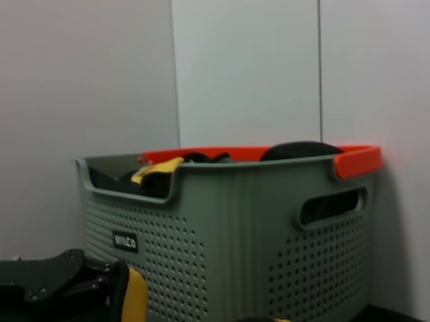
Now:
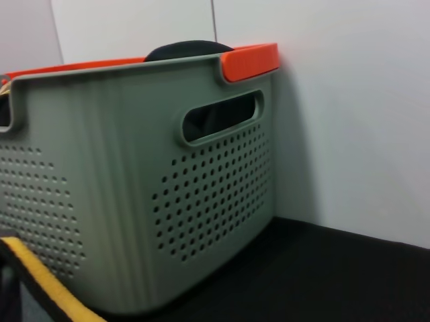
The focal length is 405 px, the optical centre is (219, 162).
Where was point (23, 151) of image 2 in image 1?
[170, 219]
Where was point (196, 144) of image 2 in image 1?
[308, 228]
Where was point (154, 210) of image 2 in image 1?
[269, 280]
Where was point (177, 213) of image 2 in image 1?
[287, 285]
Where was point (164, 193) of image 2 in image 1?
[279, 266]
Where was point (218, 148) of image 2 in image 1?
[325, 233]
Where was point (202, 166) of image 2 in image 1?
[311, 246]
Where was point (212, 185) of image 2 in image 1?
[318, 265]
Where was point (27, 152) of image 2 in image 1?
[174, 220]
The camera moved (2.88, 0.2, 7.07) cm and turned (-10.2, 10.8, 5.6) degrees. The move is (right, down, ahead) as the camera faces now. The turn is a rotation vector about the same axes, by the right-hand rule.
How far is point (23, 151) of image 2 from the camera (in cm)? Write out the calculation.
Same point in image 1: (170, 219)
Lens distortion: small
Without the rotation = (170, 219) rotated by (10.2, -10.8, -5.6) degrees = (93, 156)
Parallax in x = 93 − 23 = 70 px
Pixels from centre = 93 − 219 = -126 px
Depth = (focal length × move right − pixels from centre × move ahead) / parallax = (405 × 2.88 − (-126) × 7.07) / 70 = (1166.4 − (-890.82)) / 70 = 2057.22 / 70 = 29.4 cm
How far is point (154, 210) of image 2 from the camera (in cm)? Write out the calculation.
Same point in image 1: (269, 280)
Lens distortion: small
Without the rotation = (269, 280) rotated by (10.2, -10.8, -5.6) degrees = (199, 203)
Parallax in x = 199 − 154 = 45 px
Pixels from centre = 199 − 219 = -20 px
Depth = (focal length × move right − pixels from centre × move ahead) / parallax = (405 × 2.88 − (-20) × 7.07) / 45 = (1166.4 − (-141.4)) / 45 = 1307.8 / 45 = 29.1 cm
